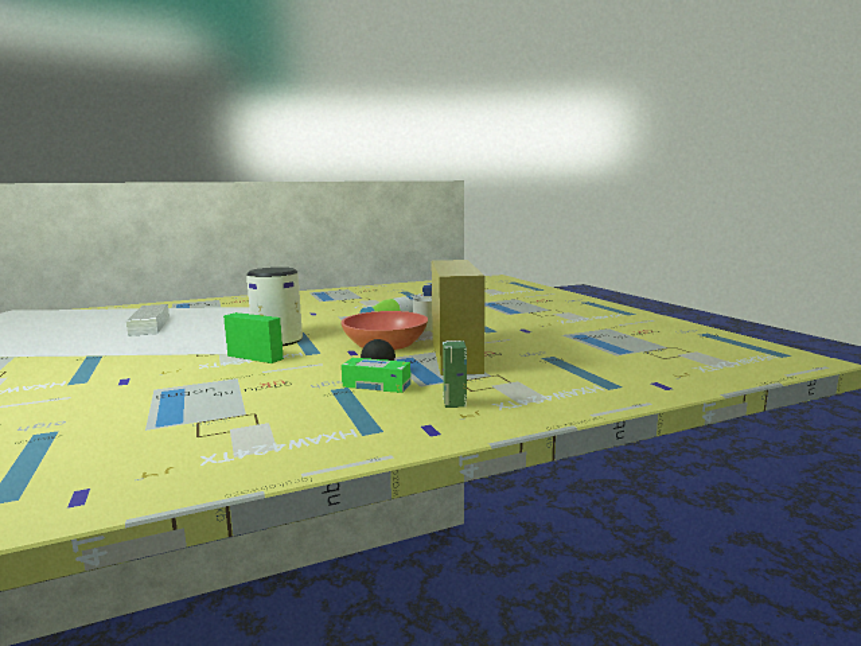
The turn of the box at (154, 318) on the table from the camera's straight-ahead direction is 17°.
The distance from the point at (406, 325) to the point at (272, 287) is 0.211 metres.
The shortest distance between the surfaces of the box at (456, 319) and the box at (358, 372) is 0.047 metres.
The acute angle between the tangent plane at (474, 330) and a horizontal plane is 90°.
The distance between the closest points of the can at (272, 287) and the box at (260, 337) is 0.033 metres.
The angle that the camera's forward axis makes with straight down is 77°.
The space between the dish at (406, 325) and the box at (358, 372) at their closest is 0.102 metres.
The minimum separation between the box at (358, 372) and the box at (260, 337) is 0.135 metres.
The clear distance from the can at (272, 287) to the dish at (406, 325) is 0.066 metres.
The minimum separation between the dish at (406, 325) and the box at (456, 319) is 0.006 metres.
